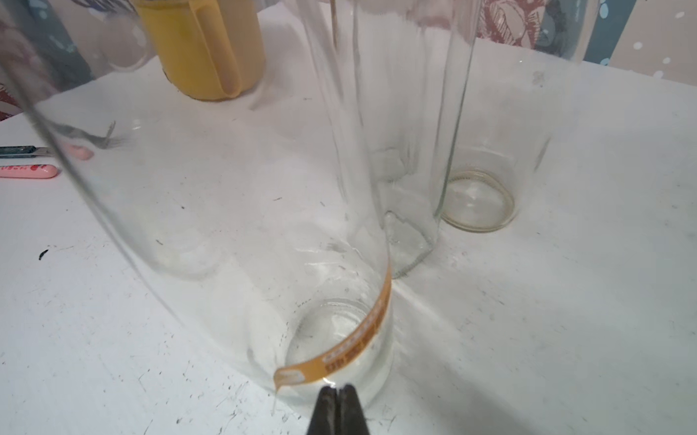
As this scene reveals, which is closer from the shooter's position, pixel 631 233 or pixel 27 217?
pixel 631 233

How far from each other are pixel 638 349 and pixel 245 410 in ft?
0.794

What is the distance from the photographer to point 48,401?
209 mm

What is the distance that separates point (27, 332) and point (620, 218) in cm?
46.8

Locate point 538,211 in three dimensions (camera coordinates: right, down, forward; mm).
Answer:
(160, -5, 286)

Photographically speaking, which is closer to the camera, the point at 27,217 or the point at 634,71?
the point at 27,217

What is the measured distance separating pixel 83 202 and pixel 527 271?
0.412 metres

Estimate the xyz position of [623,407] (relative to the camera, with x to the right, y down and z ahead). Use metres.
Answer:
(0.152, 0.098, 0.191)

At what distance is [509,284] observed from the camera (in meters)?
0.244

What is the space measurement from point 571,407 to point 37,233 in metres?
0.443

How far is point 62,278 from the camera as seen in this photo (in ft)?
0.885

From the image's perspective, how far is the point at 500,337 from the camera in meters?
0.220

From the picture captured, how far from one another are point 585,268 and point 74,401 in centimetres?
35.8

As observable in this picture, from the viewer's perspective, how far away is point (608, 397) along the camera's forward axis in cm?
19.5

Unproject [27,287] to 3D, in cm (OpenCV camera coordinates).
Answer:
(-26.5, 5.4, 26.6)

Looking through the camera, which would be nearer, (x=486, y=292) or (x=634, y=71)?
(x=486, y=292)

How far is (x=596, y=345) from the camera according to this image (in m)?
0.214

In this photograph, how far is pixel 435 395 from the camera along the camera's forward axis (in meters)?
0.199

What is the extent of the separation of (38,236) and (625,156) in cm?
56.0

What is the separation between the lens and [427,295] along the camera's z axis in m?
0.241

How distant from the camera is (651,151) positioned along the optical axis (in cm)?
32.7

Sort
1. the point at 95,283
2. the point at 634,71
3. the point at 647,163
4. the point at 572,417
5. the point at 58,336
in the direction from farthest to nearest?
the point at 634,71, the point at 647,163, the point at 95,283, the point at 58,336, the point at 572,417

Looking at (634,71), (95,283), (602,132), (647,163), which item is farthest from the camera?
(634,71)
